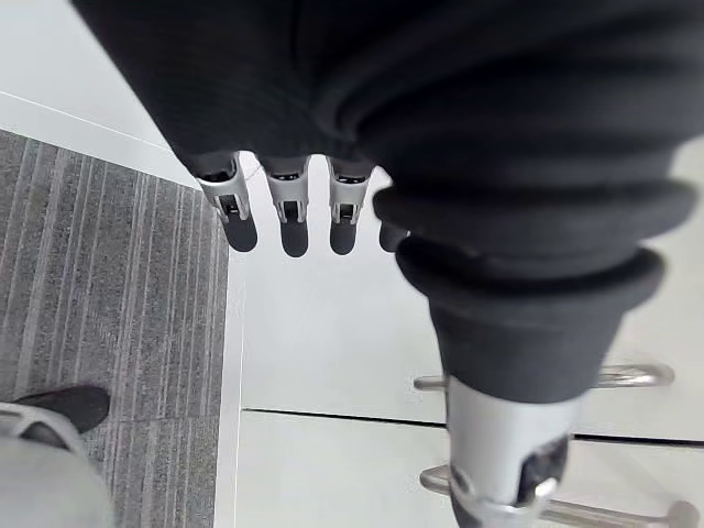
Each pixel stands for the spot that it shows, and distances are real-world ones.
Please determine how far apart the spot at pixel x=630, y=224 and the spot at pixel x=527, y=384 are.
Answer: 0.030 meters
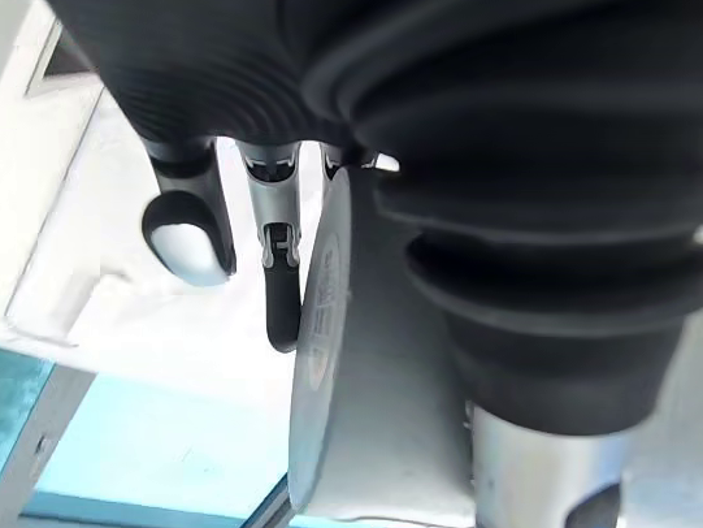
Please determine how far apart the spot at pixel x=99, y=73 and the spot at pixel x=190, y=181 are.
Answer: 0.039 meters
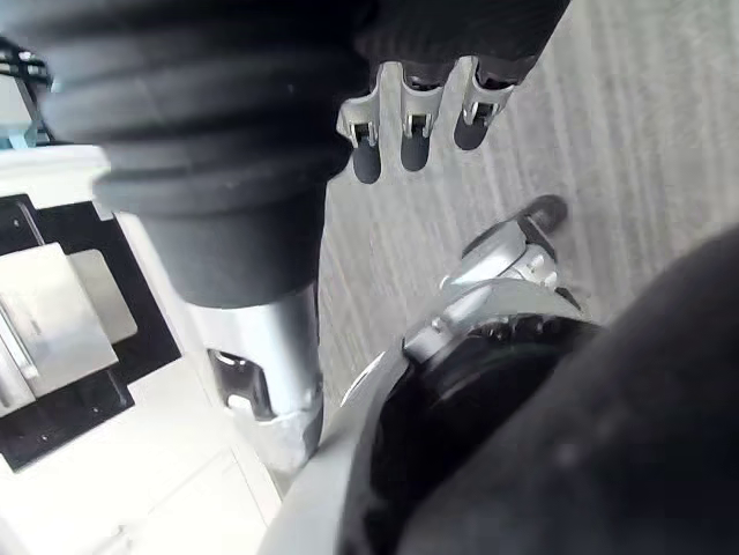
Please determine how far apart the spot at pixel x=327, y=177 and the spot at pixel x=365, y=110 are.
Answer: 0.129 meters
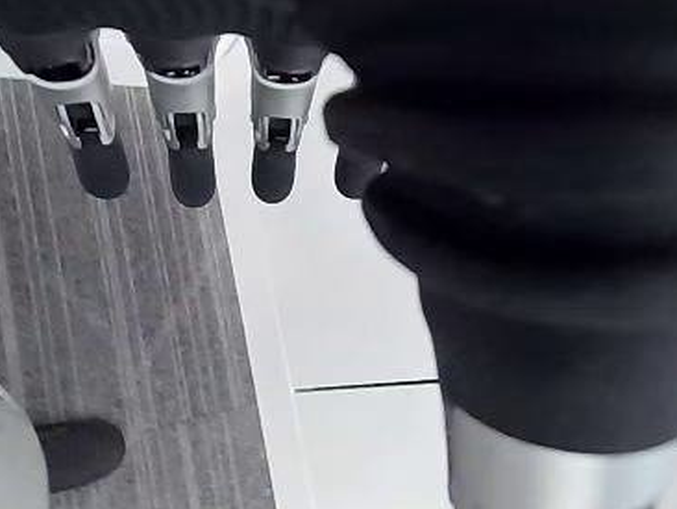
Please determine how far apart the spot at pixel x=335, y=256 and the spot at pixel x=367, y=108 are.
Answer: 0.484 meters
